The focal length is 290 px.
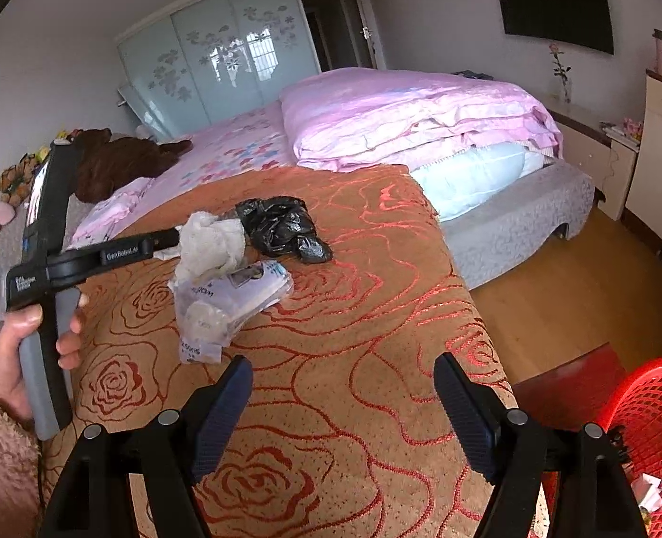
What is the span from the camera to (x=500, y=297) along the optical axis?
824 mm

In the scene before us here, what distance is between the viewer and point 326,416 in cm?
13.3

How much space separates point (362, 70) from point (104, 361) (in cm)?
189.6

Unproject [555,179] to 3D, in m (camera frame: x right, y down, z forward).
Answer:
(0.753, -0.320, 0.739)

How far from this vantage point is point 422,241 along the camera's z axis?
0.211 meters

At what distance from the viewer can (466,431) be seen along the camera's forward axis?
0.075 metres

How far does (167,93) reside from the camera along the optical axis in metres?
2.662

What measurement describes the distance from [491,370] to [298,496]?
11.4cm

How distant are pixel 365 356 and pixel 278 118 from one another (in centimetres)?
148.9

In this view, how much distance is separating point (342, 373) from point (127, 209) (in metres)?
1.216

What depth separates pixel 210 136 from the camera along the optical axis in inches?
64.39

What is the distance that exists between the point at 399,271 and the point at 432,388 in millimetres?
86

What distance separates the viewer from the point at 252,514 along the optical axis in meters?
0.099

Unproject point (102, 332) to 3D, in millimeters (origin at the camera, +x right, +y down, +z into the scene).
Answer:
(-233, 59, 223)

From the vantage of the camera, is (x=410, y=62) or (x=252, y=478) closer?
(x=252, y=478)

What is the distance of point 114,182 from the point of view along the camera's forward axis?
114.9 centimetres

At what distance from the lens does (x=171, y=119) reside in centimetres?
288.6

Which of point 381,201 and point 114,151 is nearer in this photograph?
point 381,201

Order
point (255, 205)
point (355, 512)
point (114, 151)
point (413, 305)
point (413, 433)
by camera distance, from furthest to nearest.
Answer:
point (114, 151), point (255, 205), point (413, 305), point (413, 433), point (355, 512)

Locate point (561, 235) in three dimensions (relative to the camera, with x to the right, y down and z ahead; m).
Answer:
(0.901, -0.149, 0.879)

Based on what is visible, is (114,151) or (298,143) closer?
(298,143)

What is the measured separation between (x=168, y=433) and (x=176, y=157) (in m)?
1.692

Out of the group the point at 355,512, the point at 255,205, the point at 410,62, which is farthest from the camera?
the point at 410,62
